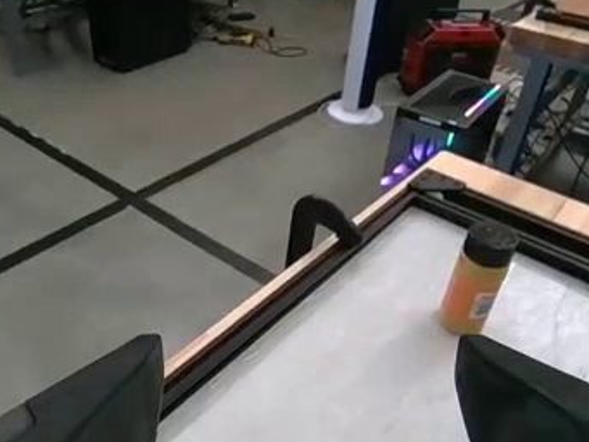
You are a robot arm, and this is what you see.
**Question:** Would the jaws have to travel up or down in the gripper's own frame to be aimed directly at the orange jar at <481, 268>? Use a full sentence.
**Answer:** To aim directly at the orange jar at <481, 268>, the end effector must shift, in its own frame, down.

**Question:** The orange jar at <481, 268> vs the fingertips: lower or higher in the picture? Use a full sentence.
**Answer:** In the picture, the orange jar at <481, 268> appears higher than the fingertips.

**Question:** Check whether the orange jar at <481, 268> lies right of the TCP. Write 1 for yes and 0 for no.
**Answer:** 1

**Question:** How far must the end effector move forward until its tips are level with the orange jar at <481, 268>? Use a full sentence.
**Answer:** The gripper's remaining advance to be level with the orange jar at <481, 268> is 39 centimeters.

